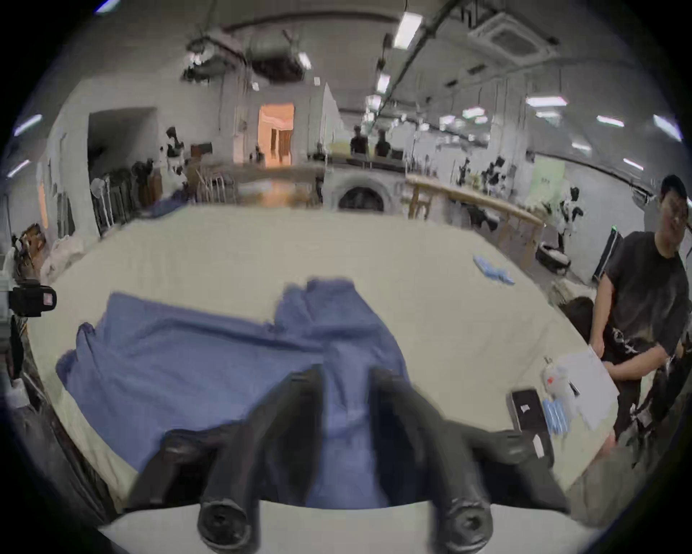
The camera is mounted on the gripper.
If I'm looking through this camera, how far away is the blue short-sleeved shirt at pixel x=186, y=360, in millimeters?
238 mm.
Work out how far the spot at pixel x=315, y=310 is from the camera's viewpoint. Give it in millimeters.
361 mm.
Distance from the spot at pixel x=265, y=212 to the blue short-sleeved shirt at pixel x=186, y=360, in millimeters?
793 mm.
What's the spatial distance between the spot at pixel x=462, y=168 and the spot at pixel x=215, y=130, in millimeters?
7492 mm.
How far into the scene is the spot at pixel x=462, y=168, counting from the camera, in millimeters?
5169 mm.
